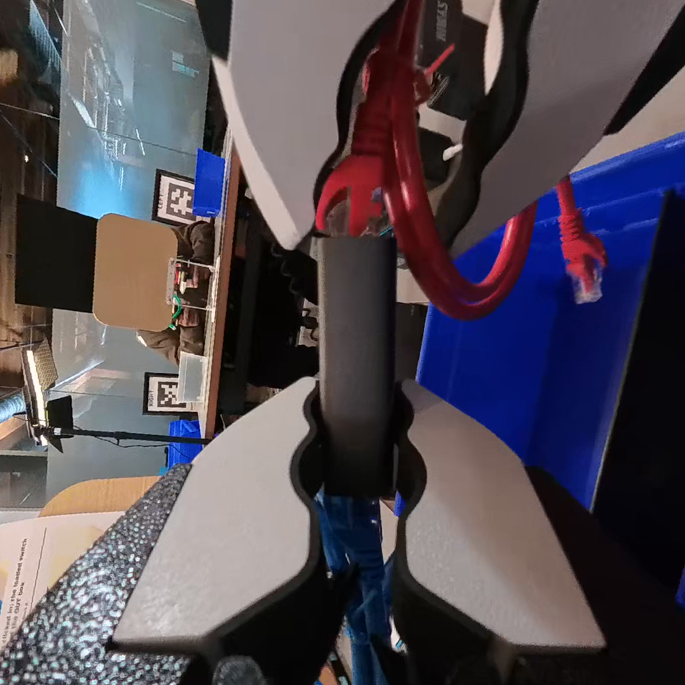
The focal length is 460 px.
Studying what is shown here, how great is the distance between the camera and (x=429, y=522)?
0.076 m

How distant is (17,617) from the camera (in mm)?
361

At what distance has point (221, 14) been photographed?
87 mm

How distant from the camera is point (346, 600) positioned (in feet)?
0.314

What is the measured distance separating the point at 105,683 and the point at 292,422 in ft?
0.199

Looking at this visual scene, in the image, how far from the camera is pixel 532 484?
8.5 cm

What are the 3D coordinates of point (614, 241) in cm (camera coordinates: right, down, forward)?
(15.5, -5.3, 27.0)

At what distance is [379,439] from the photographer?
4.09 inches

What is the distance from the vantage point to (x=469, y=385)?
33.6 cm

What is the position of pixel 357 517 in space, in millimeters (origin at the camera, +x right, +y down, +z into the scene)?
(4, 46, 113)

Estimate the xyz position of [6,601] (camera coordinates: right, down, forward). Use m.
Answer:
(-0.289, 0.225, 0.373)

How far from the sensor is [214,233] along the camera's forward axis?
2208 millimetres

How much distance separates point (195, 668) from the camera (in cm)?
5.5
